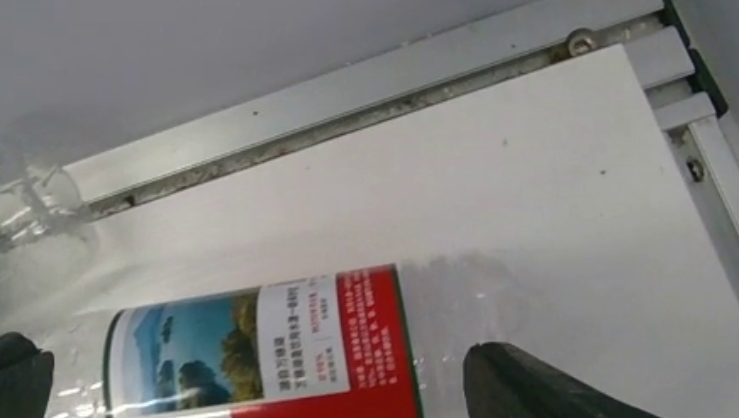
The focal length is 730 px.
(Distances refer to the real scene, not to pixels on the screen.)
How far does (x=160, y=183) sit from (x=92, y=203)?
0.098 ft

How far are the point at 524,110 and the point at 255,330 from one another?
14.1cm

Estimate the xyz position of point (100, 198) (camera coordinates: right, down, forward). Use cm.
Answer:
(-11.2, -0.5, 29.5)

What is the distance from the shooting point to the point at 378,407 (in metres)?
0.200

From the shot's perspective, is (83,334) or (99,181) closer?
(83,334)

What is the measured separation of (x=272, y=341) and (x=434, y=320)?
8.1cm

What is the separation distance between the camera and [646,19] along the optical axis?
12.27 inches

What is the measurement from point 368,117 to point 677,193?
117mm

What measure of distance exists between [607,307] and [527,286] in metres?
0.027

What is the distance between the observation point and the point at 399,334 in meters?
0.205

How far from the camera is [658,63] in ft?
0.987

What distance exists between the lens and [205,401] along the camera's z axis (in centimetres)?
20.1

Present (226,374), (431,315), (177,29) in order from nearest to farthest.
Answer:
(226,374), (177,29), (431,315)

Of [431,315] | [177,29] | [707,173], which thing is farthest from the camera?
[707,173]

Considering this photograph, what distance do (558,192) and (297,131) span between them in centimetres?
10.4

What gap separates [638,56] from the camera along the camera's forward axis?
0.989ft

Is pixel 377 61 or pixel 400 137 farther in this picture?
pixel 377 61

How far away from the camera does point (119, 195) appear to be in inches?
11.67

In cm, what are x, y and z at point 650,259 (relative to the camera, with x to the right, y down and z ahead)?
(9.7, 1.8, 27.1)

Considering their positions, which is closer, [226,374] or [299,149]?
[226,374]

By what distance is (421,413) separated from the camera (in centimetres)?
20.3

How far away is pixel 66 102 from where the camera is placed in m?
0.261

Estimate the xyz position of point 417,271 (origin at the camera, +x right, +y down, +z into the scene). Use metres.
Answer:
(0.017, 0.023, 0.273)
